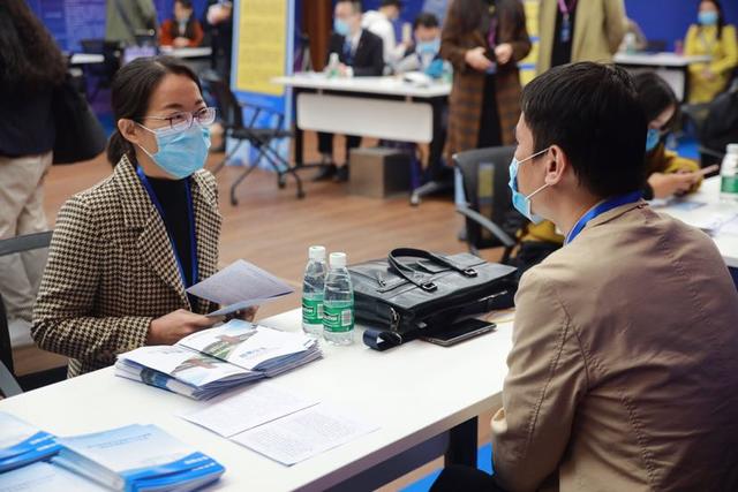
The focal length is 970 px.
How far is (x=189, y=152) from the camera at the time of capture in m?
2.53

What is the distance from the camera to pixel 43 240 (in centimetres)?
264

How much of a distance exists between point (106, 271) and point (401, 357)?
0.78 metres

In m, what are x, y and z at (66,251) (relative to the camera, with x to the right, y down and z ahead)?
(-0.73, 0.01, 2.33)

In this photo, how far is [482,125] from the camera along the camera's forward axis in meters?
6.27

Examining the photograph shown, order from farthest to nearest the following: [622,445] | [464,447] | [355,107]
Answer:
[355,107]
[464,447]
[622,445]

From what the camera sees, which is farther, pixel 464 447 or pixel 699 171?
pixel 699 171

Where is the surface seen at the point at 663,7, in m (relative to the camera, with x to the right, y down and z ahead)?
(3.52, -2.85, 11.53)

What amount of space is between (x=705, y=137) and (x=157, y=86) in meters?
4.08

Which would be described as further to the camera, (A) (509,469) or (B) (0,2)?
(B) (0,2)

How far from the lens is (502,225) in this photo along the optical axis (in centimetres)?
399

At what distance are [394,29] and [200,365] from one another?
11246mm

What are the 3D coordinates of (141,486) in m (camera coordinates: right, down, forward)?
(-0.36, 0.38, 1.52)

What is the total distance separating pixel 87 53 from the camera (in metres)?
11.1

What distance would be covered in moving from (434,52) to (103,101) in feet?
17.6

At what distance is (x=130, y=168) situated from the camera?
2.46 meters

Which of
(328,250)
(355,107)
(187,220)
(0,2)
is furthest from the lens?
(355,107)

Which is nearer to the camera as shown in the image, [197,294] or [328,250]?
[197,294]

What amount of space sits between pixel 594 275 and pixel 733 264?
1572 mm

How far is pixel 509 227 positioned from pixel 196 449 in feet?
8.13

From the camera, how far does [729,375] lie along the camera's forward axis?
161 cm

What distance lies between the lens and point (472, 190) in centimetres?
388

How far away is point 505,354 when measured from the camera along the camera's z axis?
7.25ft
